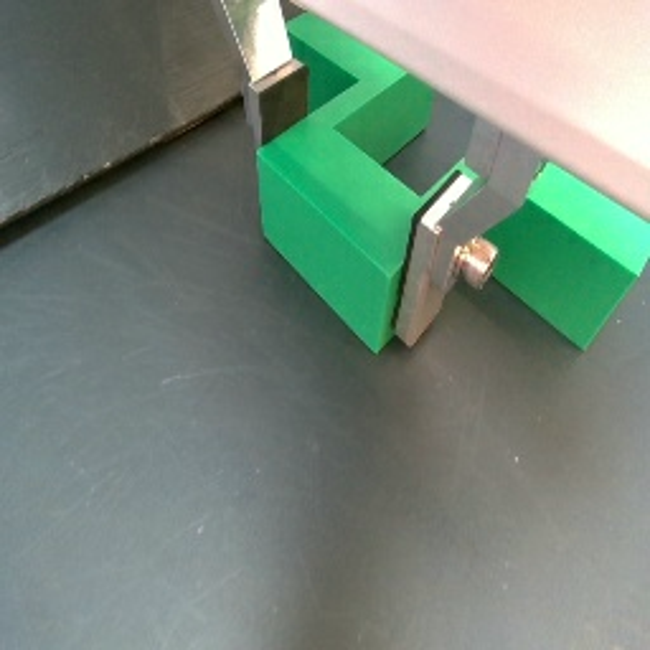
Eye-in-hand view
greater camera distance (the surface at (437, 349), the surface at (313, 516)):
surface at (437, 349)
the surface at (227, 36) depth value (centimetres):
14
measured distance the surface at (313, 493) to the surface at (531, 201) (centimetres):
11
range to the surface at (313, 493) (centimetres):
11
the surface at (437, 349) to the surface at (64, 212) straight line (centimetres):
16
